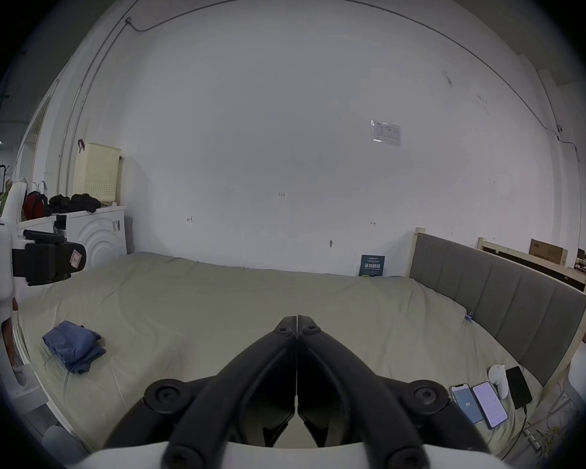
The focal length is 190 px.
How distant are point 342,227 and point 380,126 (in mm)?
776

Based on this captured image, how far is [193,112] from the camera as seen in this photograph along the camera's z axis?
1101mm

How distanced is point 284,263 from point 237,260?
32.0 centimetres

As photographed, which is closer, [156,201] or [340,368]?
[340,368]

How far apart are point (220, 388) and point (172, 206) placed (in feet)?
4.839

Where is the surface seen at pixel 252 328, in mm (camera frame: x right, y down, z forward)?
(-134, 310, 563)

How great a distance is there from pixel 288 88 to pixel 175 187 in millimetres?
1068

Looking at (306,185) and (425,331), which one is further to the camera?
(306,185)

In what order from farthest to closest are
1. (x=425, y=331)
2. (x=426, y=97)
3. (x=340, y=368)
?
1. (x=426, y=97)
2. (x=425, y=331)
3. (x=340, y=368)

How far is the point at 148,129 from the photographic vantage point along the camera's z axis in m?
1.119

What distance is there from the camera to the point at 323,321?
636 mm

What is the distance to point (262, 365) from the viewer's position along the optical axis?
6.2 cm

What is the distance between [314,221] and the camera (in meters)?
1.200

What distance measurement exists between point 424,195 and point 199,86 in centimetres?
190.8

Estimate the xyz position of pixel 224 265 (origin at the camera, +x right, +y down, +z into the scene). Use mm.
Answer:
(-484, 212, 1255)

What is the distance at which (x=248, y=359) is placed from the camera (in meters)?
0.065

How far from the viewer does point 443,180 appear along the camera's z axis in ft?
3.636

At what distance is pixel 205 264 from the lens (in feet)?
3.640

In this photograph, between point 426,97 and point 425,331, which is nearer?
point 425,331

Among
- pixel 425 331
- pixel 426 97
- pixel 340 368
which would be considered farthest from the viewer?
pixel 426 97

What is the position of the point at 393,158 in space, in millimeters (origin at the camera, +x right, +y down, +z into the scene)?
(688, -531, 1116)

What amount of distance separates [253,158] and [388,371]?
4.167 ft

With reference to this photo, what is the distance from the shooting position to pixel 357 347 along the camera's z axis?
1.615 ft
